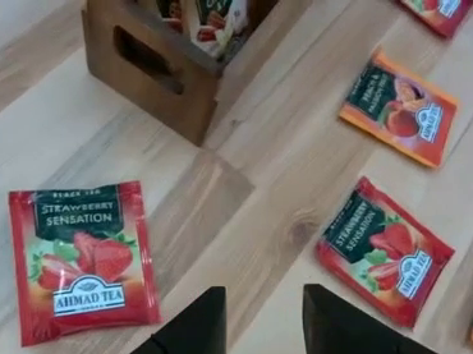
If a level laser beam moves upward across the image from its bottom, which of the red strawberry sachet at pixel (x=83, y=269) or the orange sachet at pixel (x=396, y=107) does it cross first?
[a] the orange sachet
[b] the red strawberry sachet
[b]
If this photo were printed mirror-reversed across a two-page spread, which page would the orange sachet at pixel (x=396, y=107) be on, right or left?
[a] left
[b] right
[a]
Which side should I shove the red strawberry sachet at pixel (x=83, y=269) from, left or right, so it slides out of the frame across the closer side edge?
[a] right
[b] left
[a]
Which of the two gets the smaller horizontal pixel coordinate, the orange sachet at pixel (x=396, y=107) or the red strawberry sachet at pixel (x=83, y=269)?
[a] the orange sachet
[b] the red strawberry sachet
[b]
